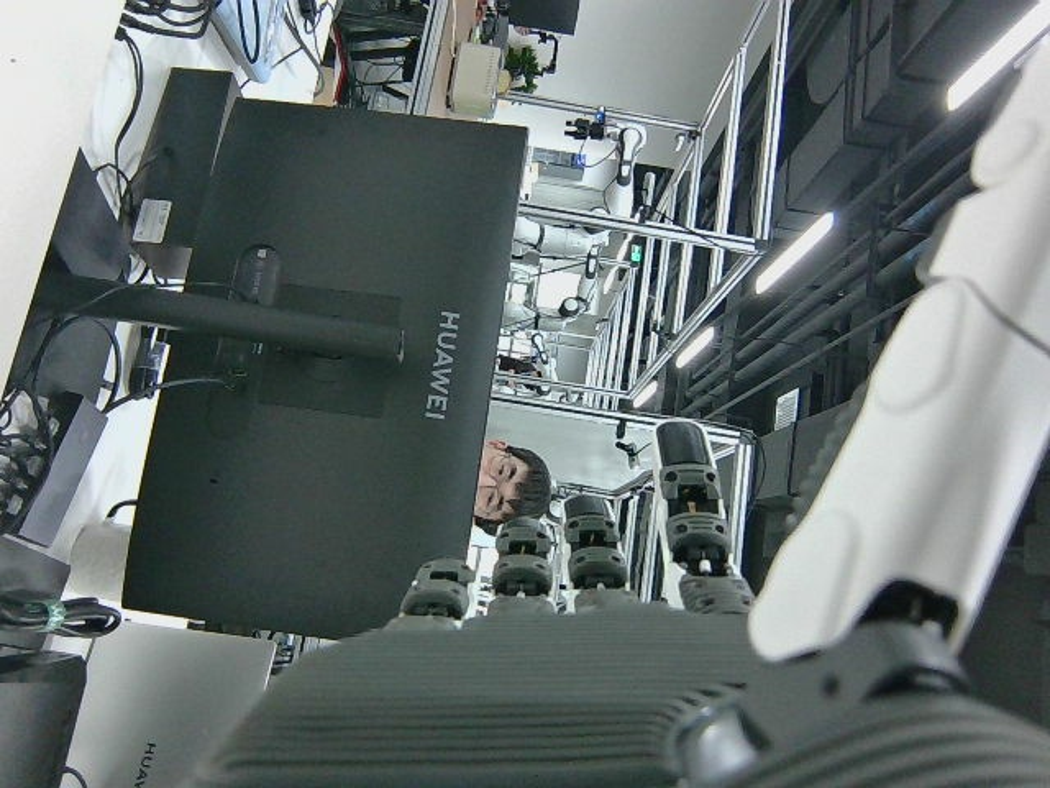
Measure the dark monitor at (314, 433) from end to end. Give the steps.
Real size ≈ 51.9 cm
Endpoints: (286, 630), (362, 114)
Size in the image = sqrt((362 - 286)^2 + (630 - 114)^2) = 522 px
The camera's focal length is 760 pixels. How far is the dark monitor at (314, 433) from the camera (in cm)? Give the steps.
Depth = focal length * real size / size in the image = 760 * 51.9 / 522 = 75.6 cm
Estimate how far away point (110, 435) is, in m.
0.85
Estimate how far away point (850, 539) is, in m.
0.08
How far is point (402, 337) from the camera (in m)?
0.67
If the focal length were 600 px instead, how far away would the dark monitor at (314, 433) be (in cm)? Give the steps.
Depth = focal length * real size / size in the image = 600 * 51.9 / 522 = 59.7 cm
